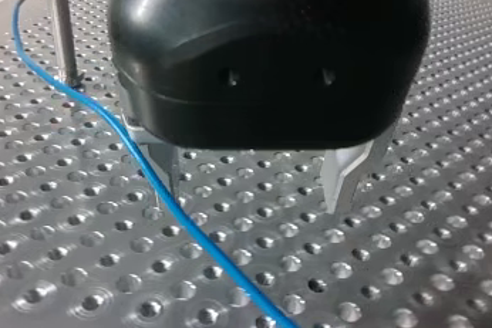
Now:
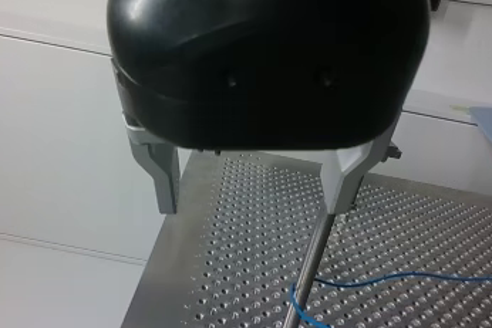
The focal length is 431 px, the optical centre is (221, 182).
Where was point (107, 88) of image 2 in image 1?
out of view
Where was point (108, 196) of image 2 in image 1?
hidden
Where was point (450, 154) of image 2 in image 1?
out of view
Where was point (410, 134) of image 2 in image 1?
out of view
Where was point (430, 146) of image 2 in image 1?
out of view
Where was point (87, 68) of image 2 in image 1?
out of view
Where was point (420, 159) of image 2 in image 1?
out of view
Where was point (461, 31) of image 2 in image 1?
out of view
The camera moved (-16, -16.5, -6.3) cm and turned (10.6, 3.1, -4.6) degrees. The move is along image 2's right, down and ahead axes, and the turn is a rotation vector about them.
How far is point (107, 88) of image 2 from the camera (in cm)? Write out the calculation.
In image 1: out of view, so can't triangulate
Estimated depth: about 123.6 cm
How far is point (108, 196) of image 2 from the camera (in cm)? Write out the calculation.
In image 1: hidden, so can't triangulate
Estimated depth: about 140.0 cm
